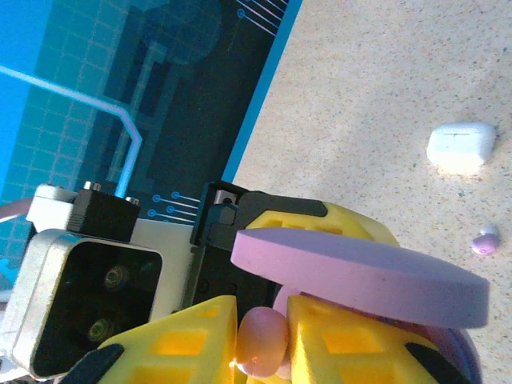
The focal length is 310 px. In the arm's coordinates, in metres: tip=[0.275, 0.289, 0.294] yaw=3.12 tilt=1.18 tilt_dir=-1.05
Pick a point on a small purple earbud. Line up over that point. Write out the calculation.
Small purple earbud: pixel (486, 241)
Going straight down, the gripper lands at: (261, 311)
Offset right in the picture ≈ -0.011 m (measured in the arm's xy plane; from this camera angle, the point appears right of the landing spot)
Offset up in the picture ≈ 0.076 m
Picture right, in the arm's axes = (cos(yaw), sin(yaw)) = (cos(3.12), sin(3.12)) = (-1.000, 0.022)
Picture up, in the arm's axes = (-sin(yaw), cos(yaw)) = (-0.022, -1.000)
Move = offset right · picture right + offset up · picture up = -0.011 · (-1.000, 0.022) + 0.076 · (-0.022, -1.000) = (0.009, -0.076) m
New position = tip + move = (0.275, 0.289) + (0.009, -0.076) = (0.284, 0.213) m
Distance to move = √(0.009² + (-0.076)²) = 0.077 m
Lined up already (within 0.02 m)? 0.077 ≥ 0.02, so no
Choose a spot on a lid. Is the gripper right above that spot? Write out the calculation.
Lid: pixel (360, 268)
Going straight down, the gripper lands at: (261, 311)
Offset right in the picture ≈ 0.043 m
Offset up in the picture ≈ 0.004 m
Picture right, in the arm's axes = (cos(yaw), sin(yaw)) = (cos(3.12), sin(3.12)) = (-1.000, 0.022)
Picture up, in the arm's axes = (-sin(yaw), cos(yaw)) = (-0.022, -1.000)
Move = offset right · picture right + offset up · picture up = 0.043 · (-1.000, 0.022) + 0.004 · (-0.022, -1.000) = (-0.043, -0.003) m
New position = tip + move = (0.275, 0.289) + (-0.043, -0.003) = (0.232, 0.286) m
Distance to move = √((-0.043)² + (-0.003)²) = 0.043 m
Lined up (within 0.02 m)? 0.043 ≥ 0.02, so no
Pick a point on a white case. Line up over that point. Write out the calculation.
White case: pixel (460, 146)
Going straight down, the gripper lands at: (261, 311)
Offset right in the picture ≈ -0.002 m
Offset up in the picture ≈ 0.170 m
Picture right, in the arm's axes = (cos(yaw), sin(yaw)) = (cos(3.12), sin(3.12)) = (-1.000, 0.022)
Picture up, in the arm's axes = (-sin(yaw), cos(yaw)) = (-0.022, -1.000)
Move = offset right · picture right + offset up · picture up = -0.002 · (-1.000, 0.022) + 0.170 · (-0.022, -1.000) = (-0.002, -0.170) m
New position = tip + move = (0.275, 0.289) + (-0.002, -0.170) = (0.273, 0.119) m
Distance to move = √((-0.002)² + (-0.170)²) = 0.170 m
Lined up already (within 0.02 m)? 0.170 ≥ 0.02, so no
